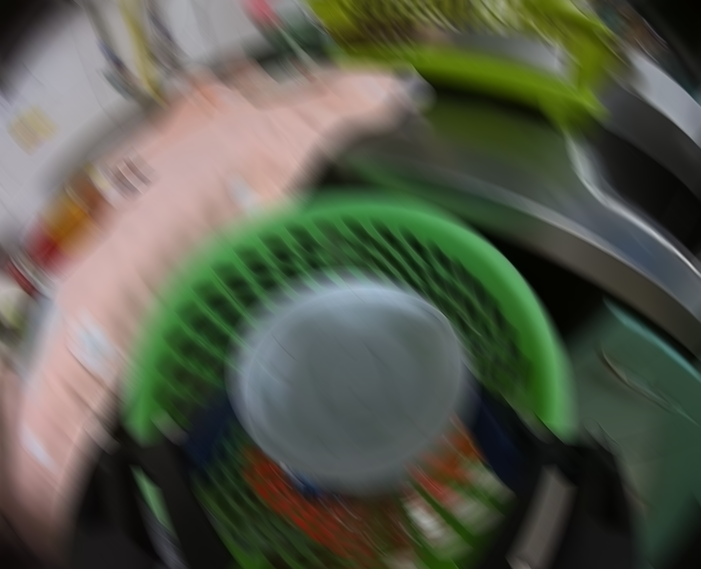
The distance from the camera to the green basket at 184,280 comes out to 18.0 cm.
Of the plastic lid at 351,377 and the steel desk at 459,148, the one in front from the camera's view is the plastic lid.
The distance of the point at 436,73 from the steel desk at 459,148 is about 18.2 cm.
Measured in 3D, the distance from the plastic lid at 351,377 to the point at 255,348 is 4.1 cm.
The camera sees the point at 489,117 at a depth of 22.4 cm.
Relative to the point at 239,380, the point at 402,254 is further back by 11.5 cm.
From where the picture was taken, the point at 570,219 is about 12.7 cm away.
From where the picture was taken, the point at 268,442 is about 8.5 cm away.
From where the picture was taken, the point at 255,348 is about 10.5 cm away.
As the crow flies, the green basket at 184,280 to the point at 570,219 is 28.0 cm.
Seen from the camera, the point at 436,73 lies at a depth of 24.5 cm.
